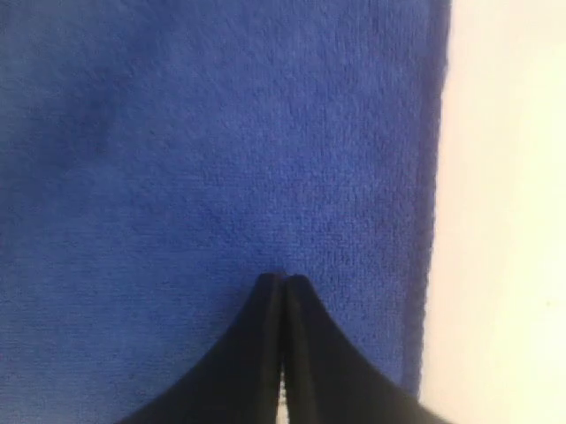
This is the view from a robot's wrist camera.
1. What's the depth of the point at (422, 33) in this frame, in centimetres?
12.3 centimetres
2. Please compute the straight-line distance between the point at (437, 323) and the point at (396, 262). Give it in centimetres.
2.8 centimetres
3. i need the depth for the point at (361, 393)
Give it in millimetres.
67 millimetres
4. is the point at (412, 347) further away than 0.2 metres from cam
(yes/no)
no
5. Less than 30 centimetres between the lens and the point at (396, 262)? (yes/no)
yes
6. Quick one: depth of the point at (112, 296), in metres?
0.120 metres
